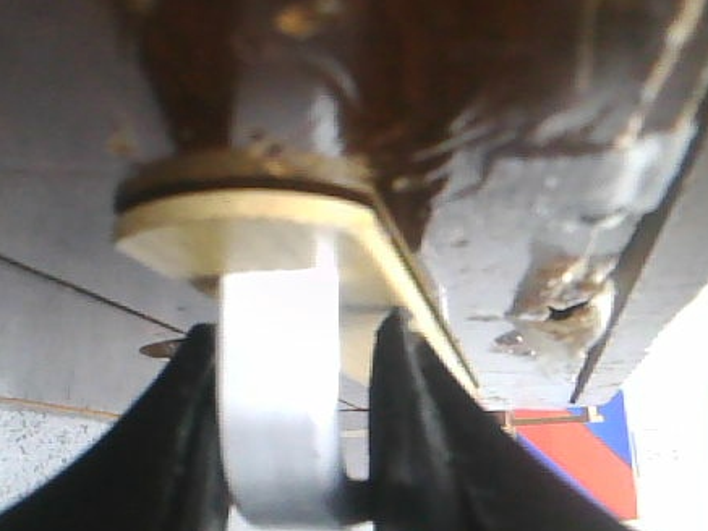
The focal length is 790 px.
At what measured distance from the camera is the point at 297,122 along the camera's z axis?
2.77 inches

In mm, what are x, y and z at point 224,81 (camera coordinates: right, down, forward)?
(-11, -15, 63)

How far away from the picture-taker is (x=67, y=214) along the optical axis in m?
0.09

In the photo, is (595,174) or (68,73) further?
(595,174)

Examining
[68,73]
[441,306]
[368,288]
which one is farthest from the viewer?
[441,306]

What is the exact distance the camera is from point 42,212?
0.09 metres

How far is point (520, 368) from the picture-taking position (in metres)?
0.22

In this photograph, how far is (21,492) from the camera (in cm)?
29.5

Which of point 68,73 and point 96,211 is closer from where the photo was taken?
point 68,73

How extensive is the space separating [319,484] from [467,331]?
6.7 centimetres

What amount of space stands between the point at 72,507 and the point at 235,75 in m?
0.04

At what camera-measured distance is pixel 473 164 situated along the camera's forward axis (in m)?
0.08

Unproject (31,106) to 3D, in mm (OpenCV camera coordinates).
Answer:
(-28, -14, 66)

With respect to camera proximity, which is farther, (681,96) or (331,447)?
(331,447)

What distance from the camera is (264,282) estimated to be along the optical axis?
0.10 metres

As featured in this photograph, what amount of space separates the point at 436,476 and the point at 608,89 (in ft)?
0.15

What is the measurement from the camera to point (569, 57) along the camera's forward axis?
0.06 metres

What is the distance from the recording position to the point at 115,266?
0.11 metres

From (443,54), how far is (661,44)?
1.7 centimetres

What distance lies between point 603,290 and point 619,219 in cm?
3.8

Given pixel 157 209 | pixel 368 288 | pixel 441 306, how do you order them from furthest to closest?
pixel 441 306 → pixel 368 288 → pixel 157 209

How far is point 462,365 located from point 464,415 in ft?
0.35

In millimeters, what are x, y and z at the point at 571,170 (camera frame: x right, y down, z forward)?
(22, -10, 84)
